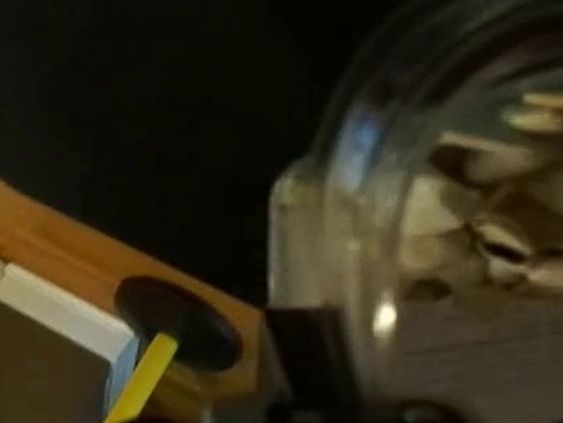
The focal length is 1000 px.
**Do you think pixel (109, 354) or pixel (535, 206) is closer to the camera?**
pixel (535, 206)

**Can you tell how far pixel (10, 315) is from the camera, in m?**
approximately 4.44 metres

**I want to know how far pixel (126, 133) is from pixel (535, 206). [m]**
approximately 0.45 metres

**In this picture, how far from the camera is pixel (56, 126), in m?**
approximately 0.65 metres

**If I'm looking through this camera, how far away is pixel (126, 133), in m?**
approximately 0.62 metres

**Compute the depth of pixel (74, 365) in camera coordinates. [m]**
approximately 4.41 metres

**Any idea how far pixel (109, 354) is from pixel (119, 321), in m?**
approximately 0.17 metres

